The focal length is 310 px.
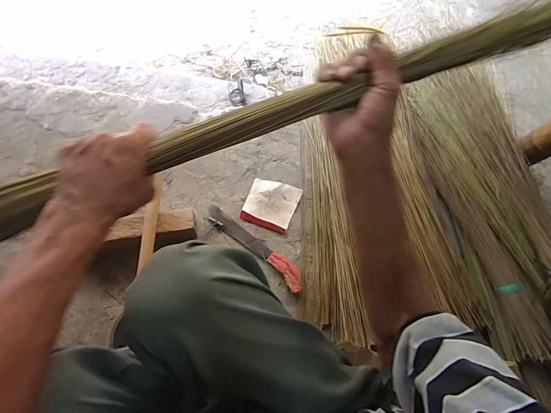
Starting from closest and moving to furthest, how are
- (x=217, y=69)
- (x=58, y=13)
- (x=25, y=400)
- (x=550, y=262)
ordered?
(x=25, y=400), (x=550, y=262), (x=217, y=69), (x=58, y=13)

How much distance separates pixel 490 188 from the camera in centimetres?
80.6

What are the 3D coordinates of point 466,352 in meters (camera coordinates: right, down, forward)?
(0.182, 0.139, 0.303)

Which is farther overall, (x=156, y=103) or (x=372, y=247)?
(x=156, y=103)

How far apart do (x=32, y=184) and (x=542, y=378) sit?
1.032m

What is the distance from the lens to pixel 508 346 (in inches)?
28.23

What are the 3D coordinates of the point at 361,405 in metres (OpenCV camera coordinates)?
(0.114, 0.266, 0.420)

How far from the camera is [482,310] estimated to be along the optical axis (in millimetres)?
737

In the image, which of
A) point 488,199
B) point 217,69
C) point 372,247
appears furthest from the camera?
point 217,69

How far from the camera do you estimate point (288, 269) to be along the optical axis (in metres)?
0.768

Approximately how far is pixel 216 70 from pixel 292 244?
36.15 inches

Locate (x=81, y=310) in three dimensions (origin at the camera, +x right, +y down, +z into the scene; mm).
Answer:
(-453, 243, 719)

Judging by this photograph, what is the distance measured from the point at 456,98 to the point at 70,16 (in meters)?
1.858

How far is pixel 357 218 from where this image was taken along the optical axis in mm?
368

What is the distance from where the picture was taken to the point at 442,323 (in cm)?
35.0

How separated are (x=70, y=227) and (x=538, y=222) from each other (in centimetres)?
94.2

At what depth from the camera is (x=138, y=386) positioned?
356 millimetres

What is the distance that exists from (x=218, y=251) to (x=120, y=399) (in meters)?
0.188

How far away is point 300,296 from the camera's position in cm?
76.9

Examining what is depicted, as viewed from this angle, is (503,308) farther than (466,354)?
Yes

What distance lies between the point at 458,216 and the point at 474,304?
0.732ft

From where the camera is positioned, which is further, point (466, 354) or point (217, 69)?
point (217, 69)

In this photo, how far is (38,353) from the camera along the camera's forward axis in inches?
9.85
